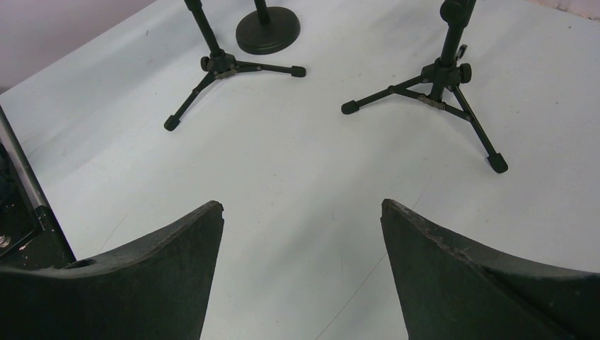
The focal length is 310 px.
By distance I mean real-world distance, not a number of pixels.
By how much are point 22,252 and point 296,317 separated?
0.346 meters

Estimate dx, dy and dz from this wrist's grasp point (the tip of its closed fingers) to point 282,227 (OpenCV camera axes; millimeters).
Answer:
(-21, 45, 188)

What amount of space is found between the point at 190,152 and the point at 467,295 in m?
0.392

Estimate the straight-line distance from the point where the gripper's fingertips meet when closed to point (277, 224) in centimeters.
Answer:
19.7

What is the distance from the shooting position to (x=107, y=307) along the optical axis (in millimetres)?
60

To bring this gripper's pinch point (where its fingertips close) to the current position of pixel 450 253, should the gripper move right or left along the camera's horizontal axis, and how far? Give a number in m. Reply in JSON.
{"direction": "right", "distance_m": 0.041}

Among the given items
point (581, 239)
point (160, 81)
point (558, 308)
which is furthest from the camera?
point (160, 81)

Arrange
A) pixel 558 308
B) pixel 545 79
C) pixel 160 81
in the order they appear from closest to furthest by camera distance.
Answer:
pixel 558 308 → pixel 545 79 → pixel 160 81

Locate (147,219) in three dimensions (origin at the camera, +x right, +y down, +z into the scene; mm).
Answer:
(-189, 59, 369)

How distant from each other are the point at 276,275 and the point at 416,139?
226 millimetres

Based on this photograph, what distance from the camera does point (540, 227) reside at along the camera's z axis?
29.5 cm

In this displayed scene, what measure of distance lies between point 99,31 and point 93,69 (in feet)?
0.535

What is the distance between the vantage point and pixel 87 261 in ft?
0.251

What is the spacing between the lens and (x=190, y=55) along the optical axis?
1.704 feet

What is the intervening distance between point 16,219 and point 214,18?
44.1 centimetres

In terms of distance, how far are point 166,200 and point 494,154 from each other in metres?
0.384

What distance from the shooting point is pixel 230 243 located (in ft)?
1.105

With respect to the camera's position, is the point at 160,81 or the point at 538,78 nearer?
the point at 538,78

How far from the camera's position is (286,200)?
353 millimetres

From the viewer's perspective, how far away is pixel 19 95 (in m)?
0.540

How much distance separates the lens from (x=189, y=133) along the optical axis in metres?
0.429

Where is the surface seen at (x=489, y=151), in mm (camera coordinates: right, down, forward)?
(204, -21, 328)

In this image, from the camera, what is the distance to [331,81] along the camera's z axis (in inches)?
17.23

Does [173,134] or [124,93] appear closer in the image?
[173,134]

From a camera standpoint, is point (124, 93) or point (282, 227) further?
point (124, 93)

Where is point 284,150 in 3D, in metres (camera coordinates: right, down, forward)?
(-0.023, -0.026, 0.389)

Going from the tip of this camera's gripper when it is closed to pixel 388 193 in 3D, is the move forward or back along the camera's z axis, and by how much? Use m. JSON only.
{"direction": "forward", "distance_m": 0.189}
